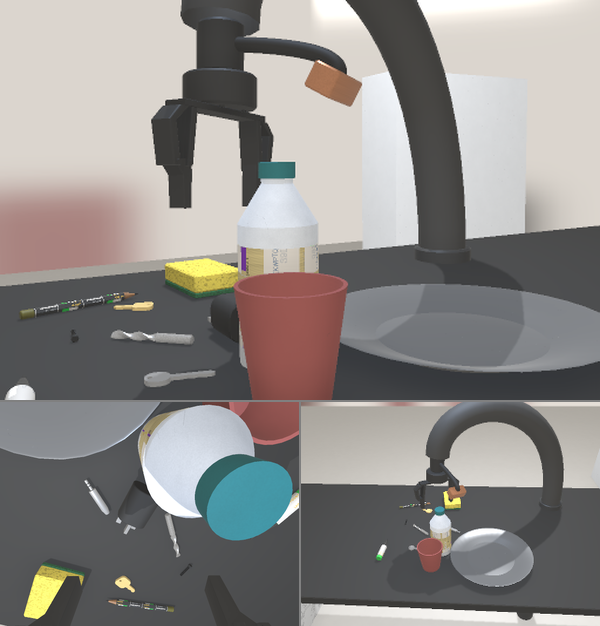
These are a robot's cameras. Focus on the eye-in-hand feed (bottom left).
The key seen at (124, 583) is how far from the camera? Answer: 29.9cm.
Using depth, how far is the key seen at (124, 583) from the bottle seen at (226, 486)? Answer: 28.3cm.
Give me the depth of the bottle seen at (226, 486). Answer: 5.6cm.
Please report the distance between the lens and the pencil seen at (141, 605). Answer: 32.6cm.
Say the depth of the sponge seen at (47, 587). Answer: 25.5cm.
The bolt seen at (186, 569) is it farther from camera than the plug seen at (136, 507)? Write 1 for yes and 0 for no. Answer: 1
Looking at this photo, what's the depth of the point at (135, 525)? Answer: 20.9cm.
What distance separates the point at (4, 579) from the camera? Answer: 27.6cm.
